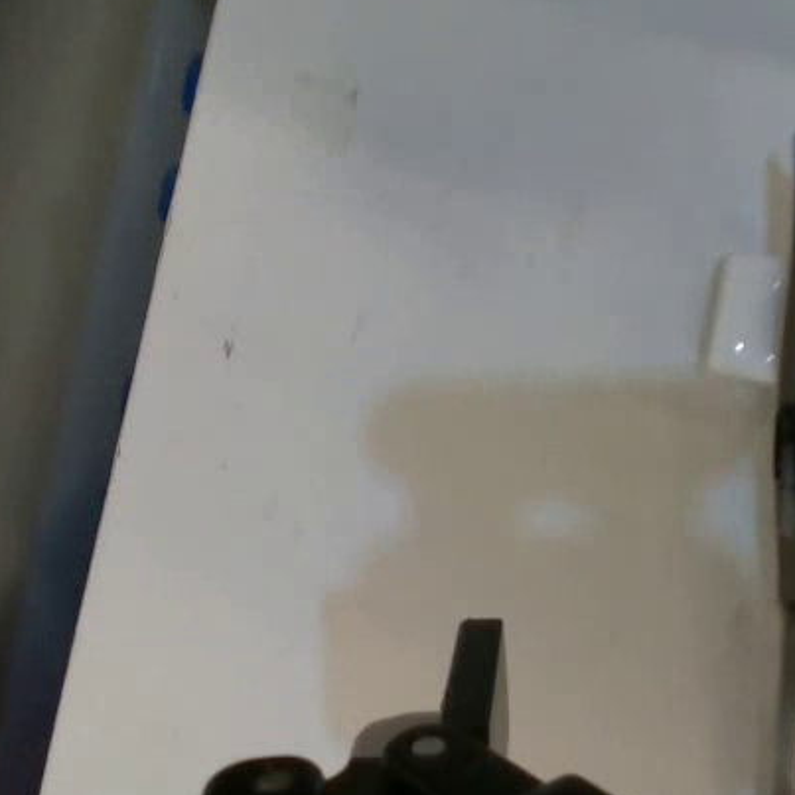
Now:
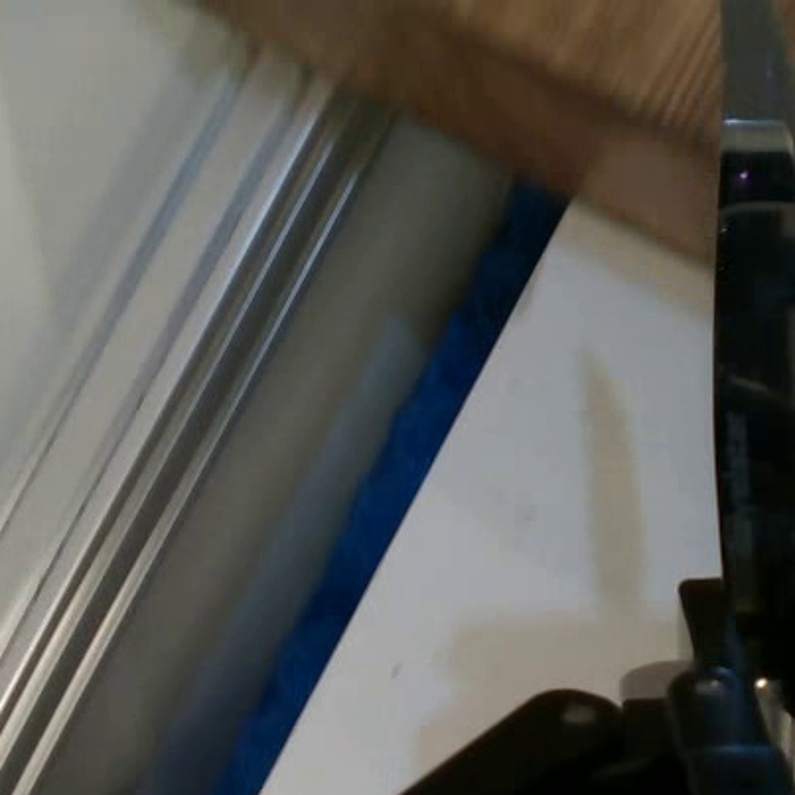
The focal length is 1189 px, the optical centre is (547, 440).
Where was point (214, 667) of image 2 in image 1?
[68, 441]
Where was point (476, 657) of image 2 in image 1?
[334, 308]
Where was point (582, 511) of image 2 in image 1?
[431, 76]
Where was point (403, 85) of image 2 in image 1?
out of view
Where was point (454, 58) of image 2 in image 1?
out of view
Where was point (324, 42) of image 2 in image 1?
out of view
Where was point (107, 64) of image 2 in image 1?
out of view
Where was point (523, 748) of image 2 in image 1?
on the gripper
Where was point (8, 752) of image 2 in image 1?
out of view
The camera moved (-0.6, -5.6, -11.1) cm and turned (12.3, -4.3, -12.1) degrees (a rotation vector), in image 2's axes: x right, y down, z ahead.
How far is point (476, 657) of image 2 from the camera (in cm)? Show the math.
Same point in image 1: (334, 308)
Lens distortion: small
Without the rotation = (334, 308) rotated by (-12.3, 4.3, 12.1) degrees = (431, 531)
Disparity in y = 531 - 657 = -126 px
Pixels from centre = 531 - 440 = 91 px
Depth = (focal length × move down - pixels from centre × move ahead) / disparity = (1189 × (-5.6) - 91 × (-11.1)) / (-126) = (-6658.4 - (-1010.1)) / (-126) = -5648.3 / (-126) = 44.8 cm
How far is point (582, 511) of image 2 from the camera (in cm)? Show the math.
Same point in image 1: (431, 76)
Lens distortion: small
Without the rotation = (431, 76) rotated by (-12.3, 4.3, 12.1) degrees = (572, 335)
Disparity in y = 335 - 511 = -176 px
Pixels from centre = 335 - 440 = -105 px
Depth = (focal length × move down - pixels from centre × move ahead) / disparity = (1189 × (-5.6) - (-105) × (-11.1)) / (-176) = (-6658.4 - 1165.5) / (-176) = -7823.9 / (-176) = 44.5 cm
